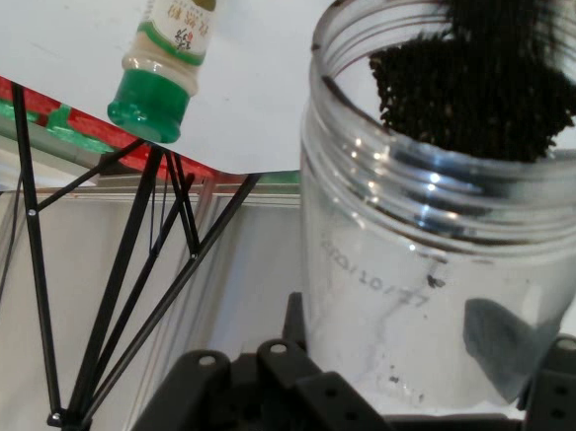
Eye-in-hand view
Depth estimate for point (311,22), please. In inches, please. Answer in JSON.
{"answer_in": 13.8}
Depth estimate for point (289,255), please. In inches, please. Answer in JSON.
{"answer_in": 38.4}
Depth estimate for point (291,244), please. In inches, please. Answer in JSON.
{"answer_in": 38.7}
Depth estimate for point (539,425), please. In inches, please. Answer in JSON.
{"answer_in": 4.0}
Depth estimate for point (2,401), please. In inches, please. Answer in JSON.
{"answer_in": 82.8}
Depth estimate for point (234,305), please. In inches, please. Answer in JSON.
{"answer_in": 41.8}
